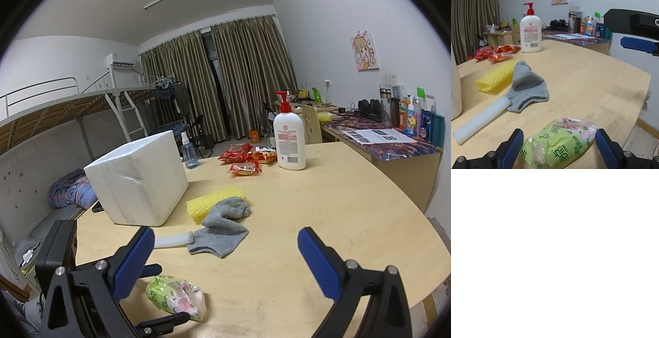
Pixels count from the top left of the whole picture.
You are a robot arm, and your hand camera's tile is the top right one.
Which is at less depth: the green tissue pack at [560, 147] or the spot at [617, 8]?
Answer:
green tissue pack at [560, 147]
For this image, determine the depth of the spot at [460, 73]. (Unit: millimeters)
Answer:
306
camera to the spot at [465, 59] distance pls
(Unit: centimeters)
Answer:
260.7
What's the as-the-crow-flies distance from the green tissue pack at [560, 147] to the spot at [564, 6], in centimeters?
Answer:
151.4
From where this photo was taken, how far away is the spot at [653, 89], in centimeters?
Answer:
78.6
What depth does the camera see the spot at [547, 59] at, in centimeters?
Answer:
36.2
